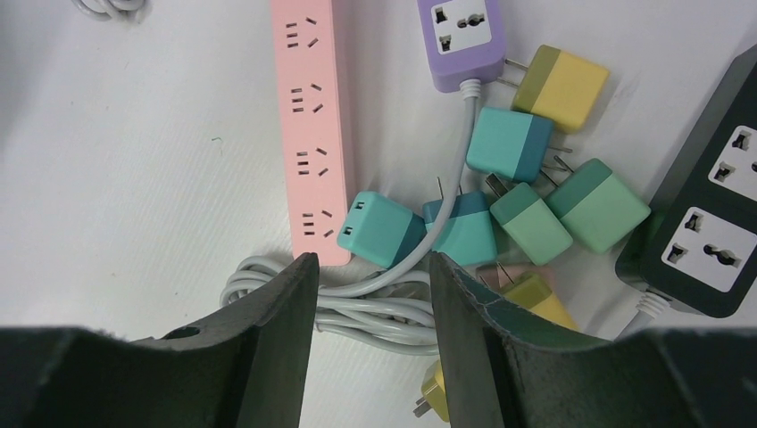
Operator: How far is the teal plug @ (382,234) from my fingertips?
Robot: 94 mm
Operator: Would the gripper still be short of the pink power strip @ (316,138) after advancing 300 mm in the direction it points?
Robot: no
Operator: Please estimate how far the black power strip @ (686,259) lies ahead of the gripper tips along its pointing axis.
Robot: 26 mm
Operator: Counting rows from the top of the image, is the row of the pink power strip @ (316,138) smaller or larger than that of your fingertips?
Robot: smaller
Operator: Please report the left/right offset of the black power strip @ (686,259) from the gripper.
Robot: right by 163 mm
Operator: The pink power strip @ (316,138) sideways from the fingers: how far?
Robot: left by 38 mm
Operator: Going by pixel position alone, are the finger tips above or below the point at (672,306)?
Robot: above
